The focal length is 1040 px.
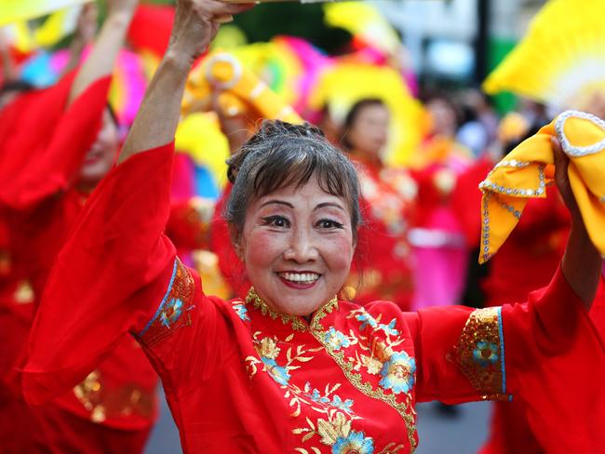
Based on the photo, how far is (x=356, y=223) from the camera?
2.44 metres

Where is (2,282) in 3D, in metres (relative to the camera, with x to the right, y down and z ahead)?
(-1.09, 0.20, 3.79)

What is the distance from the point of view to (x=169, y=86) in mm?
2033

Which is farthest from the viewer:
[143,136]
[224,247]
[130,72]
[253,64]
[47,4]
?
[253,64]

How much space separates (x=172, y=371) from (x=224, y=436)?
0.17 m

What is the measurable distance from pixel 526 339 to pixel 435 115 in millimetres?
7187

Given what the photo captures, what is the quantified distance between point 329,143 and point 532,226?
2.12 meters

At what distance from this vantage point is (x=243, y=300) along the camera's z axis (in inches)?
95.3

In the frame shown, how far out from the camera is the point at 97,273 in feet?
6.78

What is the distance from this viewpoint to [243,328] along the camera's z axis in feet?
7.38

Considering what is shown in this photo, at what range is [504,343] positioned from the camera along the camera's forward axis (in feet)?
7.82

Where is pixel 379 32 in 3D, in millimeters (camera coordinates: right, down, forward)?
(699, -1775, 9508)

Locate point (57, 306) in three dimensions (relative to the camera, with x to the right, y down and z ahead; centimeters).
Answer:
(-49, 16, 209)

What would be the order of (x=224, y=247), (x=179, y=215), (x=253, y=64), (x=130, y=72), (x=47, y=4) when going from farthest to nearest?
(x=253, y=64) → (x=130, y=72) → (x=179, y=215) → (x=47, y=4) → (x=224, y=247)

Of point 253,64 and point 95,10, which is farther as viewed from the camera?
point 253,64

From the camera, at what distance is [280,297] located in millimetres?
2242

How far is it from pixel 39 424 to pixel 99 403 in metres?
0.20

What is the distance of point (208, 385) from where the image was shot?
7.16 ft

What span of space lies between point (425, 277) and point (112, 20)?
539 cm

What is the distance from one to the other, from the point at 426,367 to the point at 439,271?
629 cm

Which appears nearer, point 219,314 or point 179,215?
point 219,314

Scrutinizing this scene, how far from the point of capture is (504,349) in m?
2.38

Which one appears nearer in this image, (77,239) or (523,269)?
(77,239)
